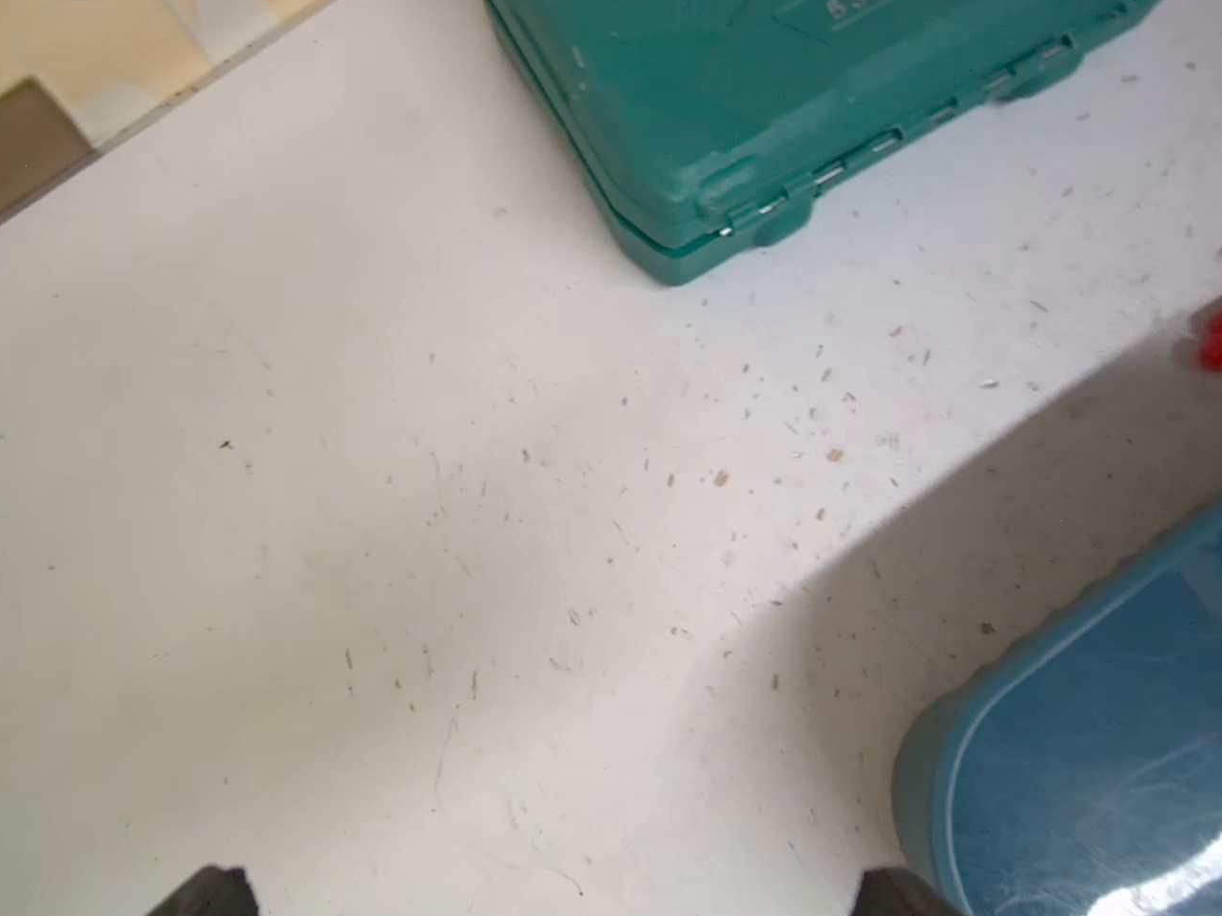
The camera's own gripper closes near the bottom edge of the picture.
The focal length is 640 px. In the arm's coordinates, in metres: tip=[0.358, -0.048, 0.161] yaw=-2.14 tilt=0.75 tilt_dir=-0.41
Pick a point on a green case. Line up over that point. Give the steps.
Green case: at (726, 87)
Where the gripper would land: (613, 796)
Offset right in the picture ≈ 0.052 m
Offset up in the picture ≈ 0.230 m
Picture right, in the arm's axes = (cos(yaw), sin(yaw)) = (cos(-2.14), sin(-2.14)) = (-0.539, -0.842)
Picture up, in the arm's axes = (-sin(yaw), cos(yaw)) = (0.842, -0.539)
Move = offset right · picture right + offset up · picture up = 0.052 · (-0.539, -0.842) + 0.230 · (0.842, -0.539) = (0.166, -0.168) m
Goal = tip + move = (0.358, -0.048) + (0.166, -0.168) = (0.524, -0.216) m
Distance to move = √(0.166² + (-0.168)²) = 0.236 m
Lined up to begin with (within 0.02 m)? 0.236 ≥ 0.02, so no
